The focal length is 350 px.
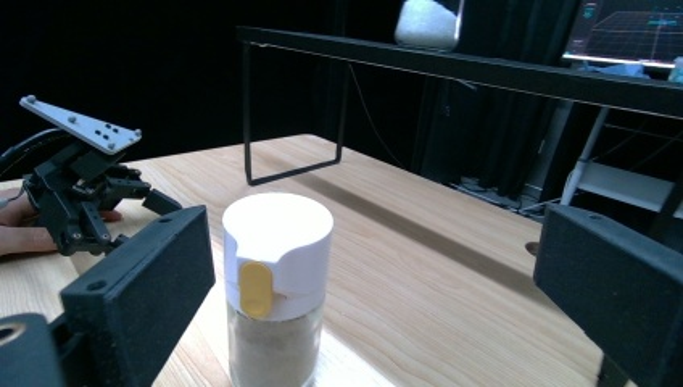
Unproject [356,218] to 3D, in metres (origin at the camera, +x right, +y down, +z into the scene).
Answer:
(0.024, 0.039, 0.534)

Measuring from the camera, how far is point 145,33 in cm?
92.9

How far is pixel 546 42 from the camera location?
1.744 metres

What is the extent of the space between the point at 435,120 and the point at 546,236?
1839 millimetres

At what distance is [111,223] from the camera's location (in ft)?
1.526

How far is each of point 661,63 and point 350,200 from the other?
68.80 inches

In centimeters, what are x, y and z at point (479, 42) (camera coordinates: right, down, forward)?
(73.1, -79.4, 184.0)

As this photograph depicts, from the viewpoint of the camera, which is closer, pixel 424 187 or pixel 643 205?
pixel 424 187

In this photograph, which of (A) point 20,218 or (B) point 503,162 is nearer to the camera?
(A) point 20,218

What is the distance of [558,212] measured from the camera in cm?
8.8

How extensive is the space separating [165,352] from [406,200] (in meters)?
0.559

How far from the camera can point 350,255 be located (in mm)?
446

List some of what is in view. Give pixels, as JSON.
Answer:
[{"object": "shaker jar", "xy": [276, 282]}]

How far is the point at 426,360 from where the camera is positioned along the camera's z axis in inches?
12.43

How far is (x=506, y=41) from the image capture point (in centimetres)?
184.1

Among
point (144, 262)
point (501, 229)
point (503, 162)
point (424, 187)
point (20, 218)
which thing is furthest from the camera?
point (503, 162)

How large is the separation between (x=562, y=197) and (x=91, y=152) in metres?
2.153

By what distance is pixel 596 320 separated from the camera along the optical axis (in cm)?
7.9
